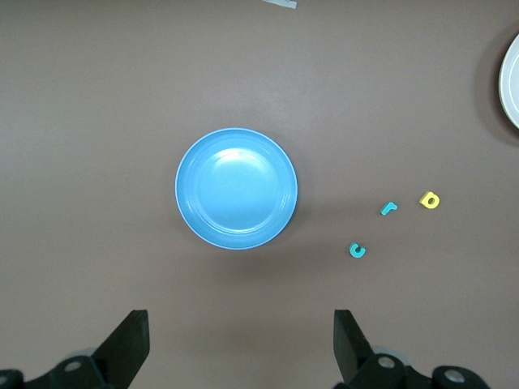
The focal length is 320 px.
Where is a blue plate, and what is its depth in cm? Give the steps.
Position in the image: (237, 181)
Edge pixels: (175, 188), (297, 188)
Size in the image = 297 − 175 = 122 px
Physical size ≈ 19.6 cm
Distance = focal length × physical size ÷ size in the image = 320 × 19.6 ÷ 122 = 51.4 cm
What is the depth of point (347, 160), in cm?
51.2
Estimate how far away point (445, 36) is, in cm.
47.7
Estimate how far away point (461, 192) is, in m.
0.51
